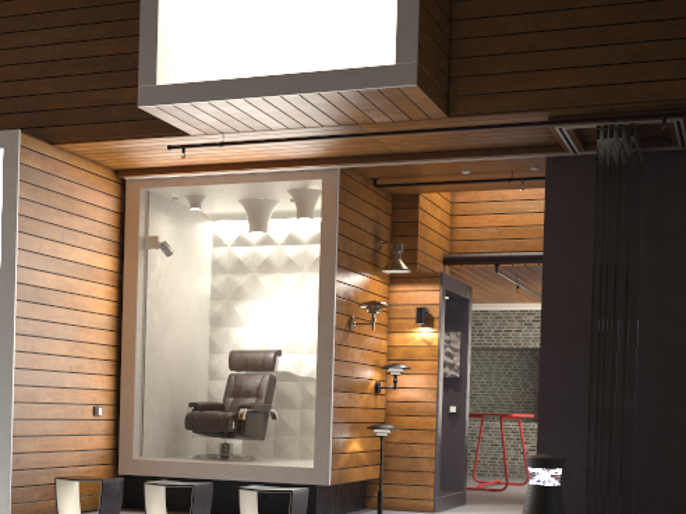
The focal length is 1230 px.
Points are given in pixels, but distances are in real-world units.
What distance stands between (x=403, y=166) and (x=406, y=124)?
1.56 meters

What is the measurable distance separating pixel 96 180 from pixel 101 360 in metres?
1.57

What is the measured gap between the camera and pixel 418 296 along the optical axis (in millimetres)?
12105

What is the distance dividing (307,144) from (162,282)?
7.84 ft

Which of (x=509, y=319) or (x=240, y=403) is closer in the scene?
(x=240, y=403)

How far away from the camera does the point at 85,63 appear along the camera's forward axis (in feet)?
33.1

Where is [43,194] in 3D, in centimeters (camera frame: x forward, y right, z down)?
(995, -241, -52)

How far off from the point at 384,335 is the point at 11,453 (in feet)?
13.3

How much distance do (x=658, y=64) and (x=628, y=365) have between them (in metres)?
2.04

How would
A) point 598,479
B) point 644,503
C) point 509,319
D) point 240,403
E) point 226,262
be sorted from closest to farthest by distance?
point 598,479, point 644,503, point 240,403, point 226,262, point 509,319

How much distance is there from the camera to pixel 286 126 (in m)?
9.39

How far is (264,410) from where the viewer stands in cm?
1156

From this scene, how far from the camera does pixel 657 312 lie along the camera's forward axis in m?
9.90

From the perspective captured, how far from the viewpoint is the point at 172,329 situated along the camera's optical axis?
11.8m

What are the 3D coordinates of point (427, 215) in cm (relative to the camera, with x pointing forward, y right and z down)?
(1254, 82, -40)

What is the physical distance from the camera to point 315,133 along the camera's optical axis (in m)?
9.62

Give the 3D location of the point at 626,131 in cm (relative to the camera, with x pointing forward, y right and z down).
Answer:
(954, 205, -89)

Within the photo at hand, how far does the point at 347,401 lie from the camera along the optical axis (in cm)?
1086

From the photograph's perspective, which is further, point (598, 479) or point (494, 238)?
point (494, 238)

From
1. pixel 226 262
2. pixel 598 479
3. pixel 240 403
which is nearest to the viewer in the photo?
pixel 598 479

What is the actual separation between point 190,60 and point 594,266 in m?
3.29

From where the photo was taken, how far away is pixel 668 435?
975 centimetres

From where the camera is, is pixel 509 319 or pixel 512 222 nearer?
pixel 512 222
